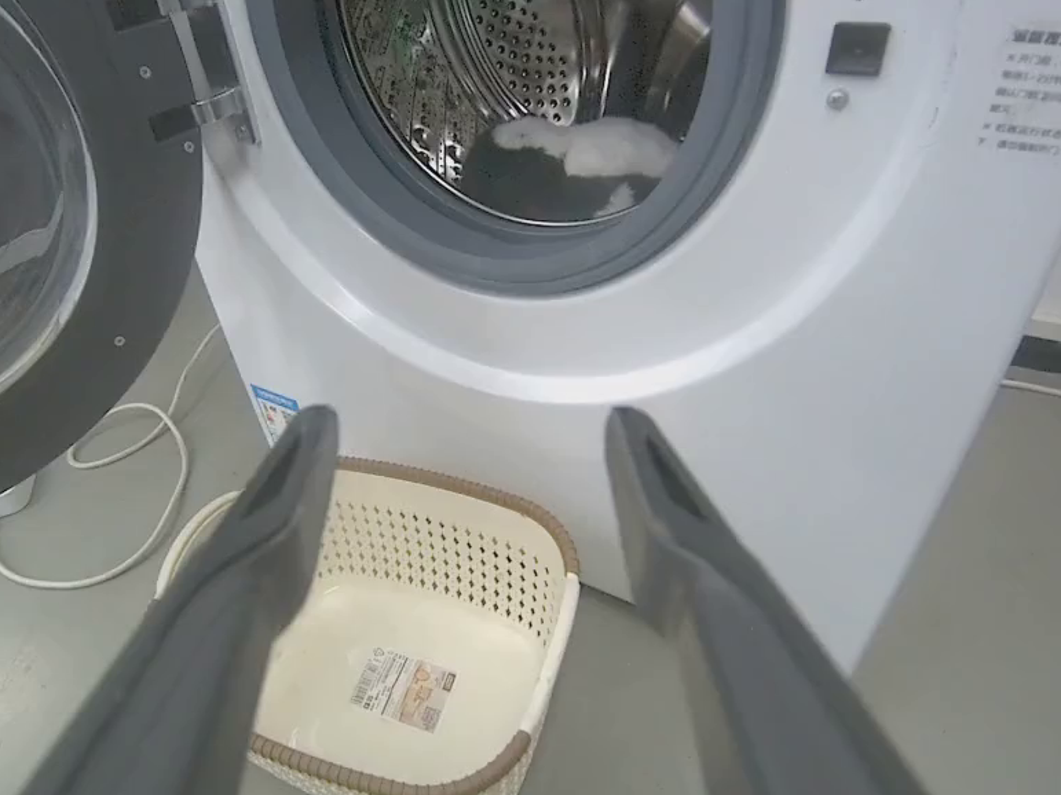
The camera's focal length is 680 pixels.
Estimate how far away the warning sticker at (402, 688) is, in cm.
60.3
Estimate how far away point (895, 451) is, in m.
0.37
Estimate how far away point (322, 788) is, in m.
0.44
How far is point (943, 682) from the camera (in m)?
0.53
